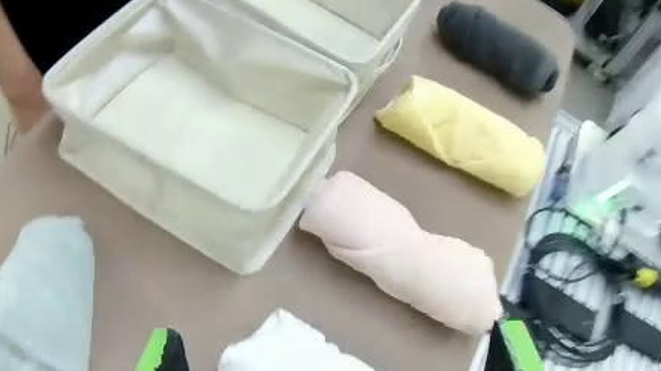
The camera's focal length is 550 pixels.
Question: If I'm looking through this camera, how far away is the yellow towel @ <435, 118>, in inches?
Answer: Roughly 26.7 in from the viewpoint.

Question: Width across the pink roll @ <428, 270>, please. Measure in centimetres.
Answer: I'd put it at 7.6 cm.

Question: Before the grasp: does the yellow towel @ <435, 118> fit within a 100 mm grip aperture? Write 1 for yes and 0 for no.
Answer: 1

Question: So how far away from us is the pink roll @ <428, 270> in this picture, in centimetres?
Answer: Roughly 56.5 cm from the viewpoint.

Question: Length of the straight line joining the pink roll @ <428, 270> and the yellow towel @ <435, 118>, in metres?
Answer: 0.210 m or so.

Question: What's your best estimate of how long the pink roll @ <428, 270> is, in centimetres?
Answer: Best guess, 24.2 cm.

